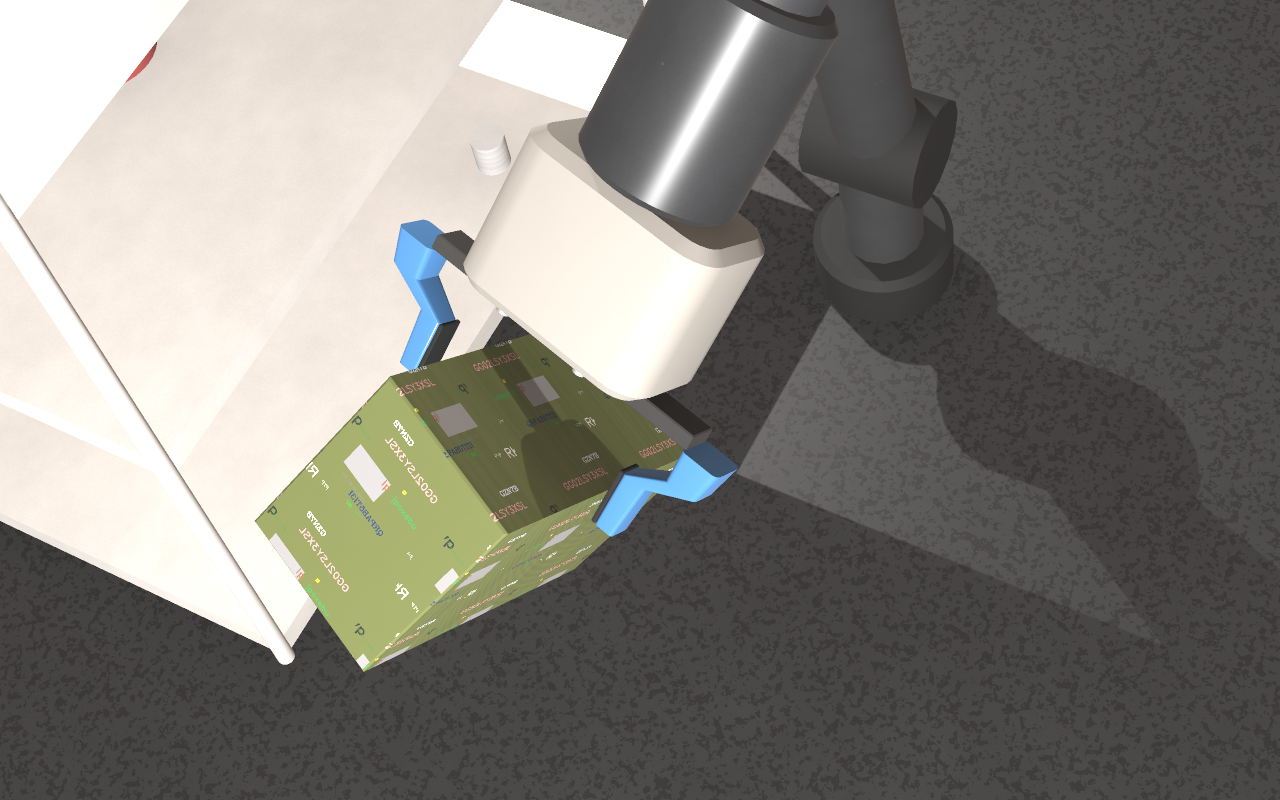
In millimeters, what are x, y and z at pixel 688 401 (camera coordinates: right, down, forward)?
(25, 1, 1087)

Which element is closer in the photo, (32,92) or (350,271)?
(32,92)

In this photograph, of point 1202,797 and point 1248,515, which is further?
point 1248,515

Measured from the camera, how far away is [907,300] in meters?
1.077

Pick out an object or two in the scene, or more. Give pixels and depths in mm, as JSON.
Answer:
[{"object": "cap", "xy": [490, 148], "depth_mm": 1140}]

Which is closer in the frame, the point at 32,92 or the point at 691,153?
the point at 691,153

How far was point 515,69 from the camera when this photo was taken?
1.195 m

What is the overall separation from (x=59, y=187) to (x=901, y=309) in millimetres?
414

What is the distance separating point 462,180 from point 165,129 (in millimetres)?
224

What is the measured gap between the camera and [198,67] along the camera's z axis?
0.986 metres

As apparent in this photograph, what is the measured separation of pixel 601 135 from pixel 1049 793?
0.434 meters

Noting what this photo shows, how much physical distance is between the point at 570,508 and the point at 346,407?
0.415 metres

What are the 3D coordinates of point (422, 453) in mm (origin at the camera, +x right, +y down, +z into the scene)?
(-69, 17, 676)

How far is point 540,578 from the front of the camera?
2.570 feet

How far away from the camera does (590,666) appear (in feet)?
3.342

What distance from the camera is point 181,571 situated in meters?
1.057

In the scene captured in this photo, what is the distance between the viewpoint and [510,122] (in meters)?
1.176

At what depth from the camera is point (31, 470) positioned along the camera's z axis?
1099mm
